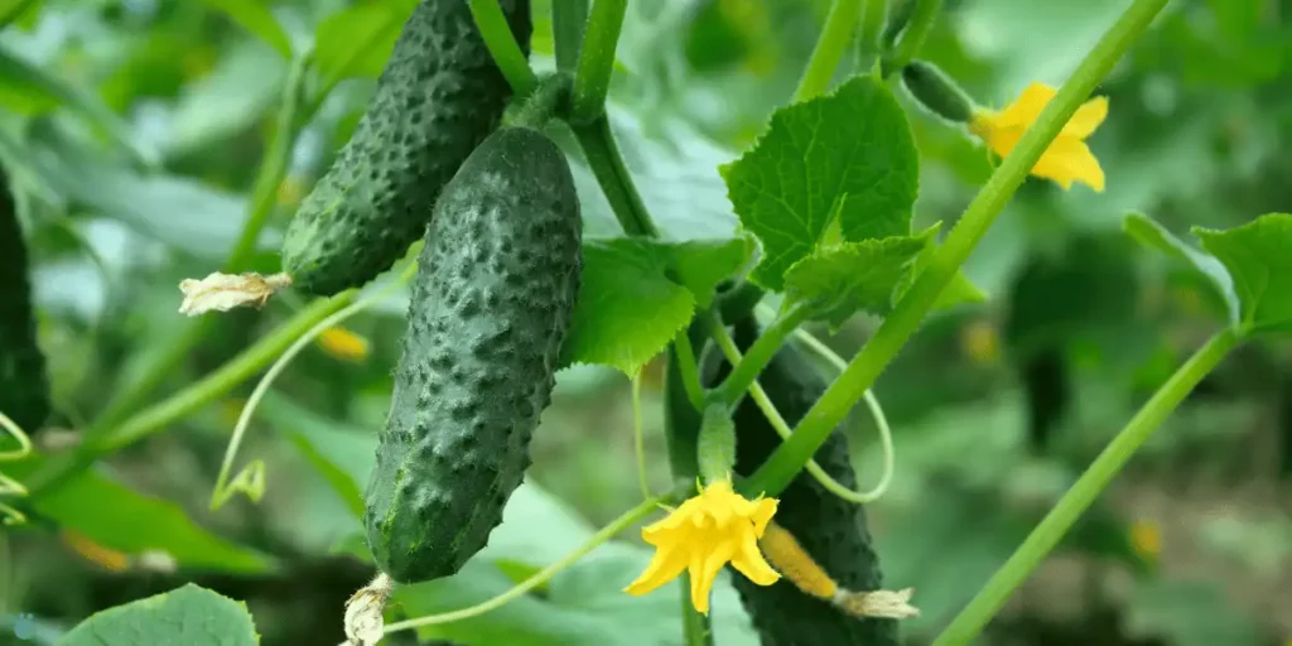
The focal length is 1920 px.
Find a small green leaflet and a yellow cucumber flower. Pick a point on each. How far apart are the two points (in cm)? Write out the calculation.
Small green leaflet: at (823, 174), depth ≈ 45.4 cm
Yellow cucumber flower: at (708, 541), depth ≈ 42.7 cm
Gap across the image ≈ 8.8 cm
Depth gap = 45.4 − 42.7 = 2.7 cm
Distance = √(gap across the image² + depth gap²) = √(8.8² + 2.7²) = 9.2 cm
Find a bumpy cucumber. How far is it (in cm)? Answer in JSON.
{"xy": [477, 353], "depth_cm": 42.5}
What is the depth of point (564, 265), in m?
0.44
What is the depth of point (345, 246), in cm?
46.5
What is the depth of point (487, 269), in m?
0.43
